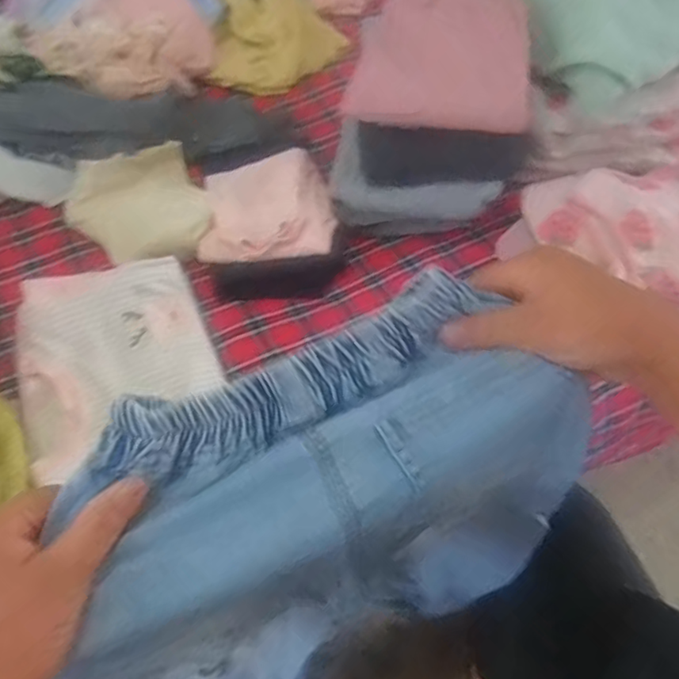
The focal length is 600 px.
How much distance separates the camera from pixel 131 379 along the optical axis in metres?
0.594

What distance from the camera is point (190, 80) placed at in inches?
36.27

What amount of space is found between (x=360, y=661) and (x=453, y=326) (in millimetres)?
804

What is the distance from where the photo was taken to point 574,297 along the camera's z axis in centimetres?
33.9

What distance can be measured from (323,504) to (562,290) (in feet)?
0.590

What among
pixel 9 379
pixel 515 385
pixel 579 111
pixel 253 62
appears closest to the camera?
pixel 515 385

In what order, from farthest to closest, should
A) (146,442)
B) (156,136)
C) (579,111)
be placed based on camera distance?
(156,136), (579,111), (146,442)

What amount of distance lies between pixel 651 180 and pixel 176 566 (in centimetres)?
65.4

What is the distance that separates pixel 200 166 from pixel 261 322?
0.278 meters

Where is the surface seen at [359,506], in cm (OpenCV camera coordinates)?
(1.0, 8.6, 30.6)

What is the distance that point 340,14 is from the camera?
1067 millimetres

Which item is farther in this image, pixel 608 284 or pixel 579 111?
pixel 579 111

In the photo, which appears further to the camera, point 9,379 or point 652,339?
point 9,379

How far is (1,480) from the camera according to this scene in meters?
0.511

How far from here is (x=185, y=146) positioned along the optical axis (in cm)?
81.0

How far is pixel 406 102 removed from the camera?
0.629 m

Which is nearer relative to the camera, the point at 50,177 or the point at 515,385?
the point at 515,385

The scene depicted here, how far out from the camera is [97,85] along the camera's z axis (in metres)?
0.808

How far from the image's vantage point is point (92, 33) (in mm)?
891

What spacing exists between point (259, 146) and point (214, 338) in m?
0.314

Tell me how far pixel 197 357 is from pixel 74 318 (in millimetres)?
134

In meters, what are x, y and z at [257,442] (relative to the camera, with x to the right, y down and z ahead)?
(-0.044, 0.055, 0.320)

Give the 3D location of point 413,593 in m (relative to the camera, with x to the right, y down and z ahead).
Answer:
(0.073, 0.254, 0.595)
